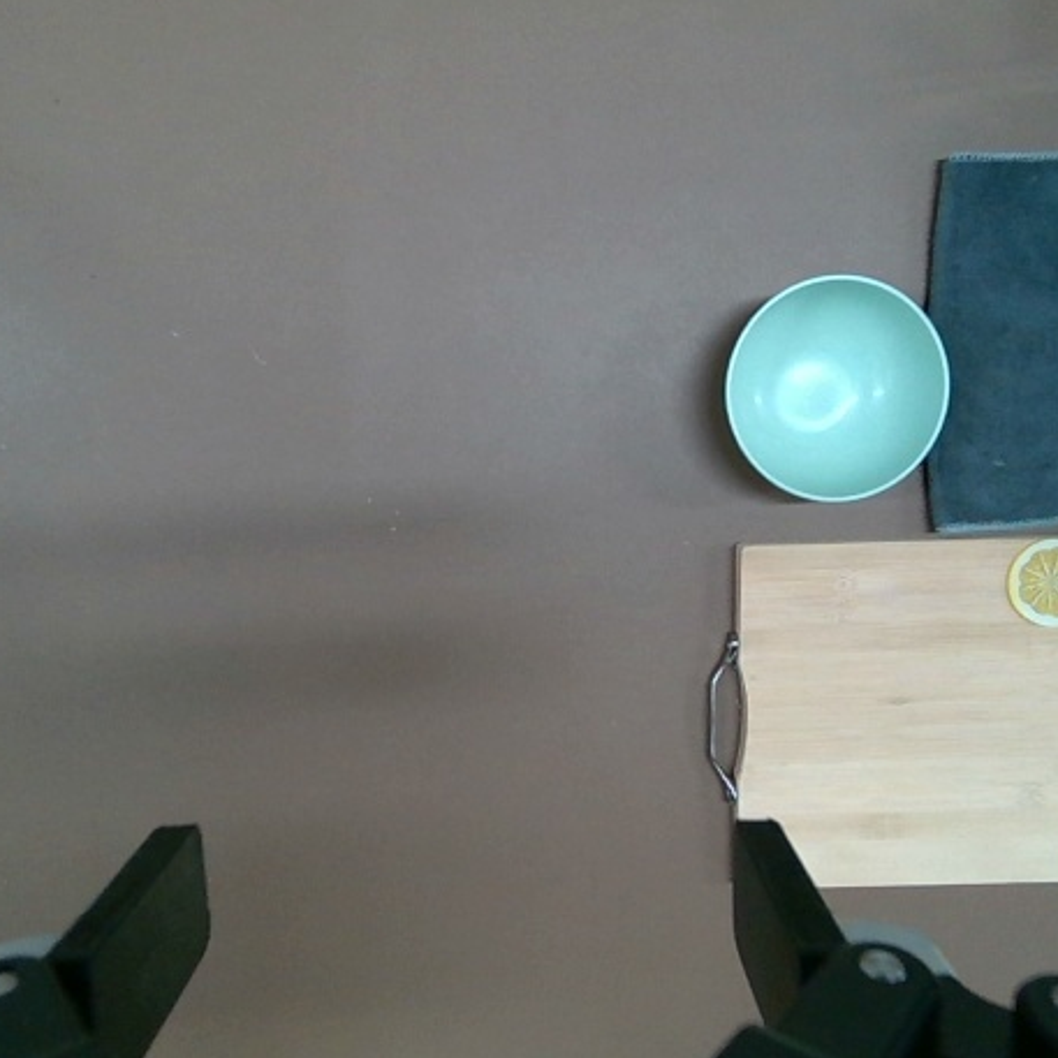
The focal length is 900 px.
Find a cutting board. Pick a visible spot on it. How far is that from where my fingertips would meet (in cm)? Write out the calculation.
Where the fingertips would meet: at (471, 836), depth ≈ 16.4 cm
Cutting board: at (920, 725), depth ≈ 59.4 cm
Ahead = object depth - fingertip depth = 59.4 - 16.4 = 43.0 cm
Right of the fingertips ≈ 27.0 cm
Down from the fingertips ≈ 8.4 cm
Distance = √(ahead² + right² + down²) = √(43.0² + 27.0² + 8.4²) = 51.5 cm
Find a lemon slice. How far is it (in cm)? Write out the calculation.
Position in the image: (1052, 575)
Edge pixels: (1053, 540), (1053, 626)
Size in the image = 626 - 540 = 86 px
Physical size ≈ 5.7 cm
Depth = focal length · physical size / size in the image = 900 · 5.7 / 86 = 59.7 cm
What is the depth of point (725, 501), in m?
0.589
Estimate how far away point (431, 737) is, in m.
0.605
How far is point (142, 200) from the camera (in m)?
0.566
